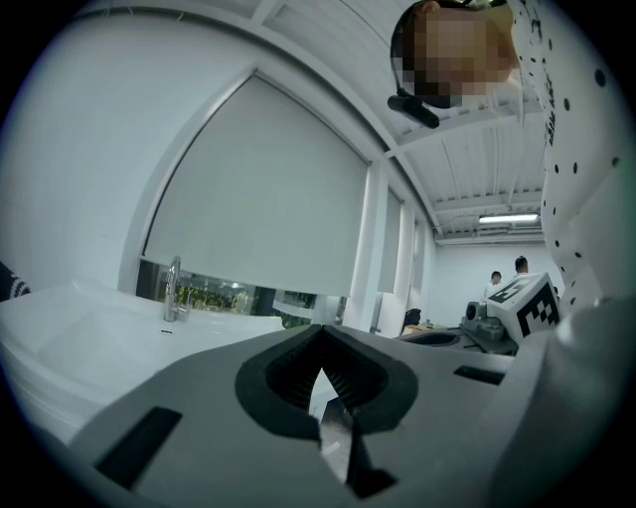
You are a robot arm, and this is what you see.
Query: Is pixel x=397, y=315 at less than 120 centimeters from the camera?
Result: no
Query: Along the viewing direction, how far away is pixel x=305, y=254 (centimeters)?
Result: 106.1 centimeters
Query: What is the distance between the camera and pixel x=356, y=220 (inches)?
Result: 56.4 inches
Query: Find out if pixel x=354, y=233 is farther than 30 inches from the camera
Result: yes
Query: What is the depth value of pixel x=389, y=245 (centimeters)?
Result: 188.5 centimeters
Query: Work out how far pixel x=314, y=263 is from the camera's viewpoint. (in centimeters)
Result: 111.1 centimeters
